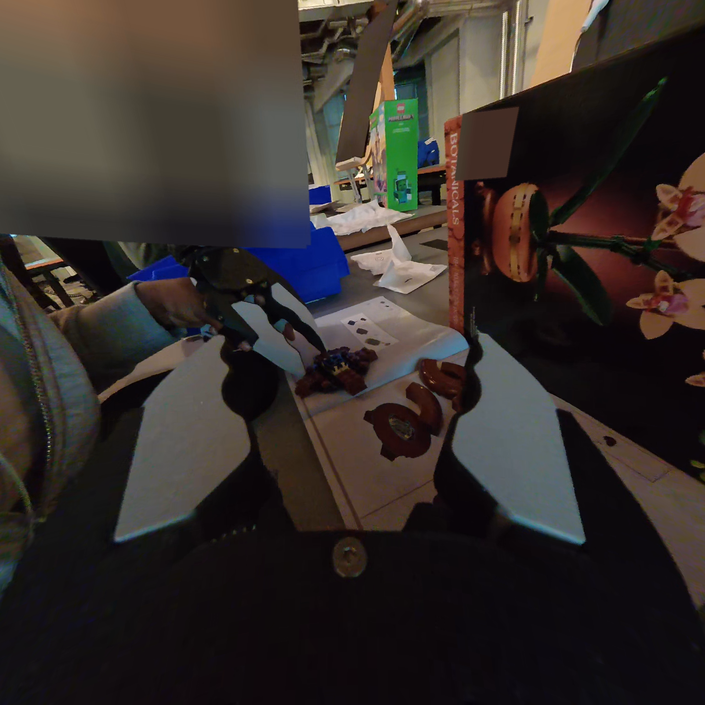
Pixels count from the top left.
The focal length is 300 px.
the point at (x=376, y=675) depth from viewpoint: 4 cm
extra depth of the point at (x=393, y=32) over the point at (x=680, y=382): 422 cm
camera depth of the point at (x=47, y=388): 21 cm
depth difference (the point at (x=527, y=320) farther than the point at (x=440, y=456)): 15 cm
